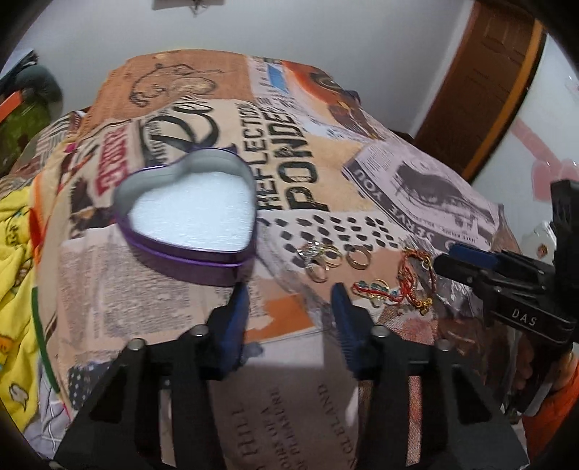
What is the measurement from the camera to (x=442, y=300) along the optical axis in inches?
6.83

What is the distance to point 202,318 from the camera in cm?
11.1

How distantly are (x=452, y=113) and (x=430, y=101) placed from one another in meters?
0.29

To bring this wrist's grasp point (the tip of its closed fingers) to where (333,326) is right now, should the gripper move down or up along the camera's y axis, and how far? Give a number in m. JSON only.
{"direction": "down", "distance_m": 0.025}

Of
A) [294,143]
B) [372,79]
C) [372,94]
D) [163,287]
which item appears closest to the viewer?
[163,287]

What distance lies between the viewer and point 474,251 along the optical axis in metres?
0.14

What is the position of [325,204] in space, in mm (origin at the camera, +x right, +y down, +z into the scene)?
(32, -26, 204)

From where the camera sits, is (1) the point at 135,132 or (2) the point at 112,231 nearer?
(2) the point at 112,231

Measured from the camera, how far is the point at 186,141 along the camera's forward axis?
19.4cm

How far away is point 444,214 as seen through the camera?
0.23 metres

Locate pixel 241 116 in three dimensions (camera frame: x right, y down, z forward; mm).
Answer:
(-59, -139, 234)

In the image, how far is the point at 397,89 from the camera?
1.46m

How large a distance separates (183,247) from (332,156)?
19.5 centimetres

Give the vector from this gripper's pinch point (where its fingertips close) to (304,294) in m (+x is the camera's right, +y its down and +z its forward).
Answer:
(0.009, 0.006, 0.012)

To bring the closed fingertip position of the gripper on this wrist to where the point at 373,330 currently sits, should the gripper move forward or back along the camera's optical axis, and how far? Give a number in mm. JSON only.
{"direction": "back", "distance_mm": 54}

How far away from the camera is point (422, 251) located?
21.0cm

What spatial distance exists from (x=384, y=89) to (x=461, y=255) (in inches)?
74.18

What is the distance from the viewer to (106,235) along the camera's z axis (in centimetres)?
12.7

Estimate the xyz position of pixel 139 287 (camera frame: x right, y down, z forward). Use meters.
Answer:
(-0.093, 0.034, 0.111)

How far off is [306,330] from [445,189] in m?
0.28

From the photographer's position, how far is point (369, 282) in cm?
16.4

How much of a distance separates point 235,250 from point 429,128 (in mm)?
2276

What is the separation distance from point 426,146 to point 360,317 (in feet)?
7.39

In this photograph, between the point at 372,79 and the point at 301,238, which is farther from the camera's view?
the point at 372,79

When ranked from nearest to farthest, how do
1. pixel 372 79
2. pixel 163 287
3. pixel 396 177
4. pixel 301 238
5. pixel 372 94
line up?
pixel 163 287 → pixel 301 238 → pixel 396 177 → pixel 372 79 → pixel 372 94

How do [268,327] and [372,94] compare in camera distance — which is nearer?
[268,327]

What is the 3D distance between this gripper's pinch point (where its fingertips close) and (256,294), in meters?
0.02
